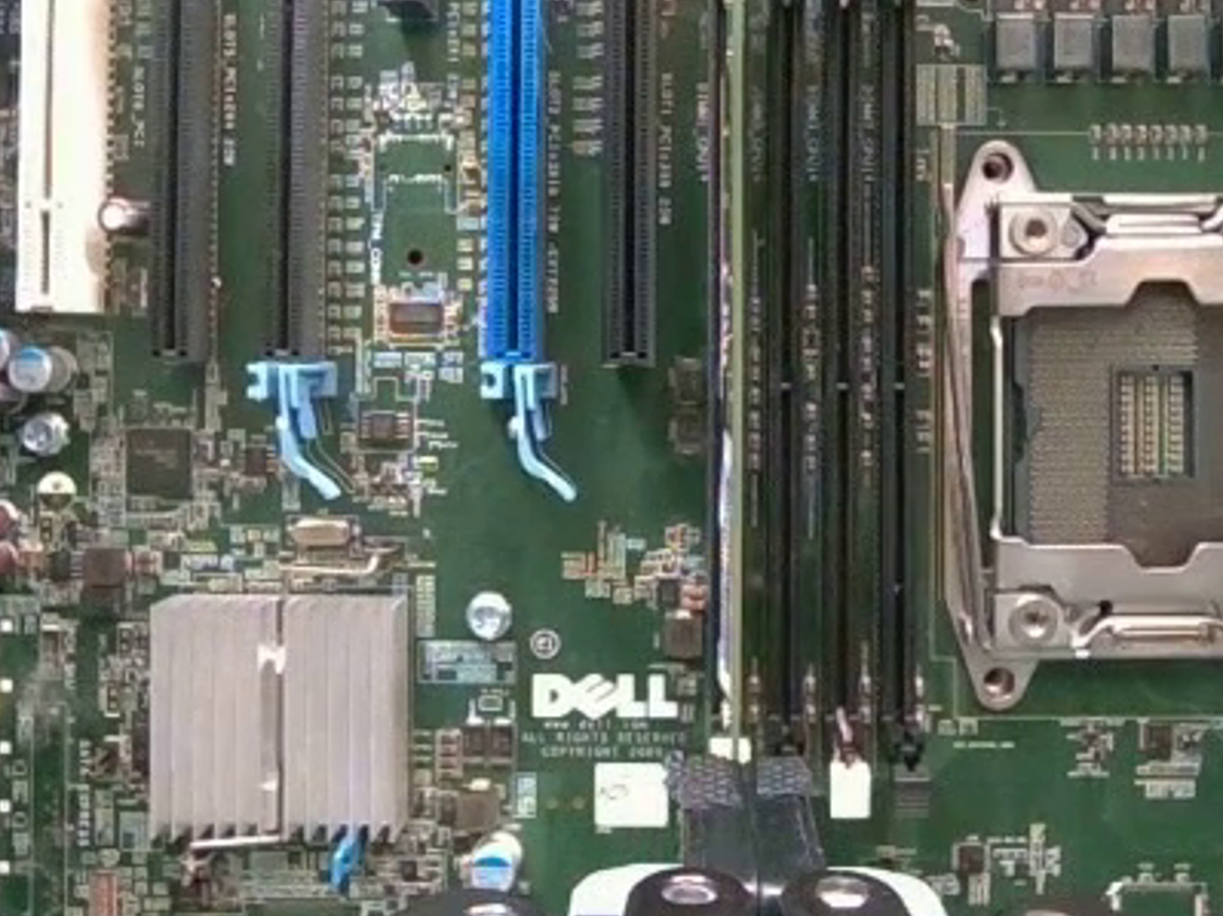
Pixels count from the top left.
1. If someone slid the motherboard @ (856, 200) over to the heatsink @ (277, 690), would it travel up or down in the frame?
down
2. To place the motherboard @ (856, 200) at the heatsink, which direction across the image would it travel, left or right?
left
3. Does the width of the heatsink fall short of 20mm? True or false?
false
